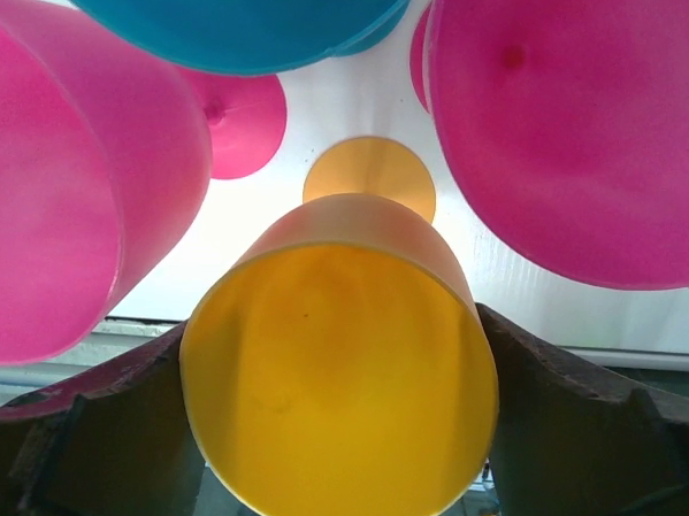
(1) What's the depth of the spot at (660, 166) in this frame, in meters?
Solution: 0.110
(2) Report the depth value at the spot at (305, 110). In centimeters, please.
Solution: 23.9
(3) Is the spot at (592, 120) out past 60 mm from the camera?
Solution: yes
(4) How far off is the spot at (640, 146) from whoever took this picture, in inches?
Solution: 4.7
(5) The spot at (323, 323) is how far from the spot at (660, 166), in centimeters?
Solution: 11.5
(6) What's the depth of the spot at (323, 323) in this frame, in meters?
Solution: 0.169
